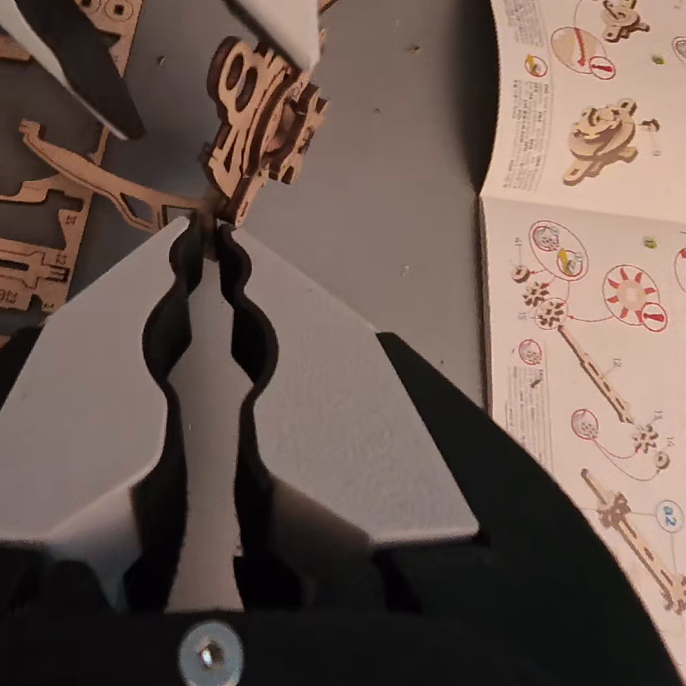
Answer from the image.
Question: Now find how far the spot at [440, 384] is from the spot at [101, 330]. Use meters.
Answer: Around 0.056 m

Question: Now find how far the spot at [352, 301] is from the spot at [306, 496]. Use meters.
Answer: Around 0.127 m

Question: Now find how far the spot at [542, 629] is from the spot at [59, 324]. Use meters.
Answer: Around 0.078 m

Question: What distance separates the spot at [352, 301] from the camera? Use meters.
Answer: Around 0.194 m

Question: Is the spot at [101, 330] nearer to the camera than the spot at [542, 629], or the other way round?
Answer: The spot at [542, 629]

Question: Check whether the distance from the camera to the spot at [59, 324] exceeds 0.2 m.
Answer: Nope

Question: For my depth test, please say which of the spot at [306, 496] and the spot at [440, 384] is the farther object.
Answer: The spot at [440, 384]

